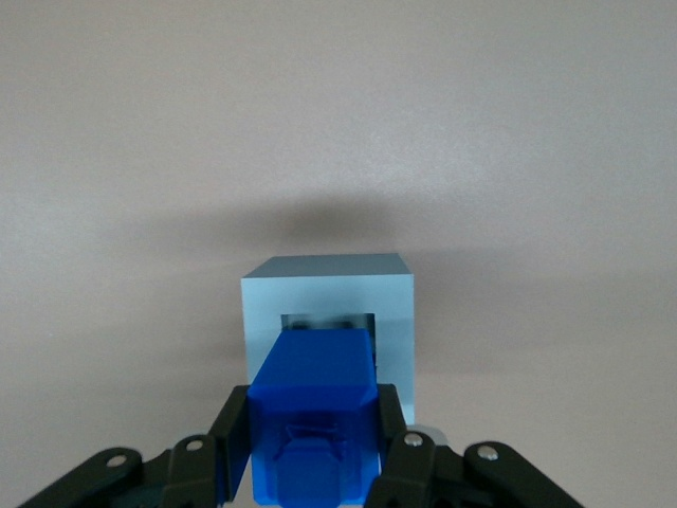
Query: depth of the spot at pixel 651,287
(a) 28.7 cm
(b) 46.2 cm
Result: a
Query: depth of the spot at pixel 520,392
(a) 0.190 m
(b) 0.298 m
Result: b
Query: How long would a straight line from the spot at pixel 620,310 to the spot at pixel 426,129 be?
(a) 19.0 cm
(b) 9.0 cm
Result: a
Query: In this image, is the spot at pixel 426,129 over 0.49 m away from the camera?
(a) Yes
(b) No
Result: b
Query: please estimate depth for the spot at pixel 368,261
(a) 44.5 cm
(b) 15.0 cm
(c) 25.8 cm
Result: c
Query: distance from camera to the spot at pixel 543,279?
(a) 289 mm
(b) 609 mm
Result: a
